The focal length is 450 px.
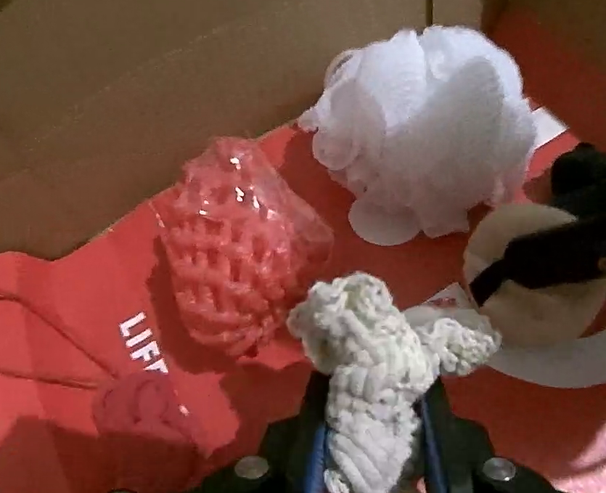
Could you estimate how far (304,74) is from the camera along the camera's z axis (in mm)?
207

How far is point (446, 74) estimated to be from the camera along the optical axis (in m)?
0.146

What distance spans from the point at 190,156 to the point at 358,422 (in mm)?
161

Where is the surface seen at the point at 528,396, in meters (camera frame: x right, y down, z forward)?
(0.080, 0.054, 0.139)

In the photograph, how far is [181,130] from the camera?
0.196 meters

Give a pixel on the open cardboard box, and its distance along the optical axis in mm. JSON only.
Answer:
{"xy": [245, 9], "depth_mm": 166}

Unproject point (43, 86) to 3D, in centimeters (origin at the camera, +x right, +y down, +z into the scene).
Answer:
(-10.3, -6.2, 14.4)

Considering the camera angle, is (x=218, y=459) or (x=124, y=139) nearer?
(x=218, y=459)

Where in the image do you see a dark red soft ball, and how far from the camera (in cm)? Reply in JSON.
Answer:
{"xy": [144, 408], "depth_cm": 13.5}

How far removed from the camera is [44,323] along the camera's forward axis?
173 mm

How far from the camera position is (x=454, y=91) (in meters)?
0.146

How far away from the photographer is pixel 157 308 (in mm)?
183

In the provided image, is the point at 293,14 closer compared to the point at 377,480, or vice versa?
the point at 377,480

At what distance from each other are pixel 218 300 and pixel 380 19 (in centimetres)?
15.9

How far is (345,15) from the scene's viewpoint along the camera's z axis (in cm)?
19.1

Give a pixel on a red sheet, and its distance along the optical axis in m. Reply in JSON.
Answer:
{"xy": [557, 408], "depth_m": 0.134}

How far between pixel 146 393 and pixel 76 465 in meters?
0.045

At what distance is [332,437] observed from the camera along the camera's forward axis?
0.291ft

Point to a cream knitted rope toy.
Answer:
(376, 364)

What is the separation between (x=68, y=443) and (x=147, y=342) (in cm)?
5.5

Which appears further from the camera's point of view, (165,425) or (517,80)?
(517,80)
